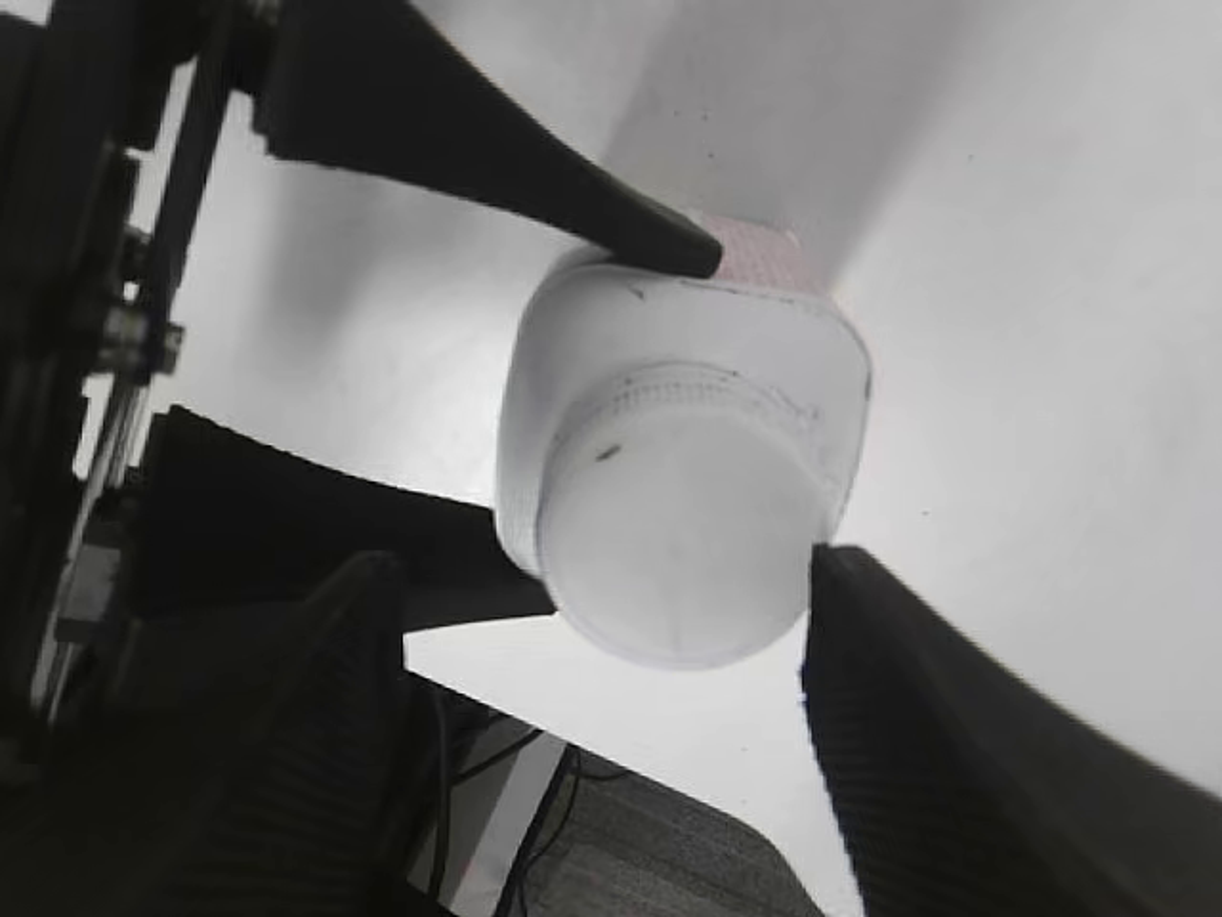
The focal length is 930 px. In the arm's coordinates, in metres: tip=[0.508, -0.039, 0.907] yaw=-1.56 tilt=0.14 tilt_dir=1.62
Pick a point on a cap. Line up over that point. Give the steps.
Cap: pixel (678, 545)
Spot straight below the gripper: (607, 614)
Gap right in the image ≈ 0.009 m
Gap up in the image ≈ 0.010 m
Image right, in the arm's axes = (cos(yaw), sin(yaw)) = (cos(-1.56), sin(-1.56)) = (0.011, -1.000)
Image up, in the arm's axes = (-sin(yaw), cos(yaw)) = (1.000, 0.011)
Move = gap right × image right + gap up × image up = 0.009 × (0.011, -1.000) + 0.010 × (1.000, 0.011) = (0.010, -0.009) m
Goal = tip + move = (0.508, -0.039) + (0.010, -0.009) = (0.518, -0.048) m
Length of the move = √(0.010² + (-0.009)²) = 0.013 m
Already lined up (within 0.02 m)? 0.013 < 0.02, so yes
